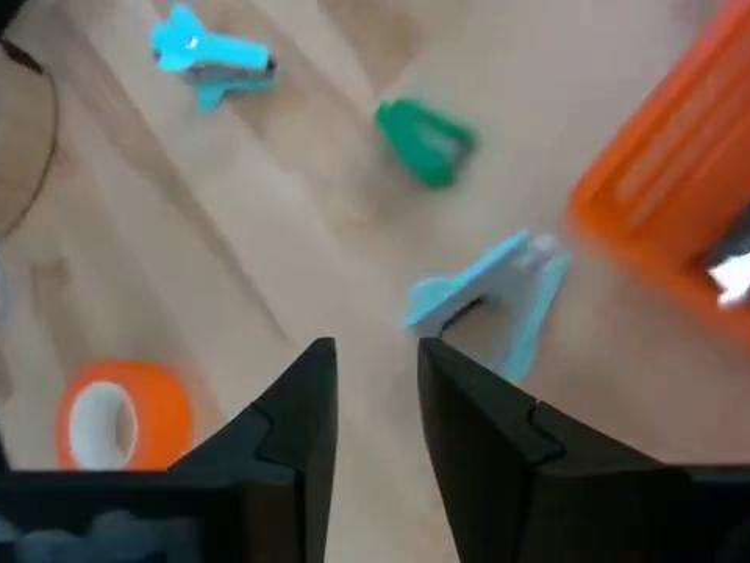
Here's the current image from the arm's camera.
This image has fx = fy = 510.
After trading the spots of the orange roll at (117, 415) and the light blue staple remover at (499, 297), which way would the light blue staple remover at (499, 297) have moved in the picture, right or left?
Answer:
left
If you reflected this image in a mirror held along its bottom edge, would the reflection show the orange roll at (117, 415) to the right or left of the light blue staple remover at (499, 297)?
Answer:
left
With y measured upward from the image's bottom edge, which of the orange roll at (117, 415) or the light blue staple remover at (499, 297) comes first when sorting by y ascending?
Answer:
the orange roll
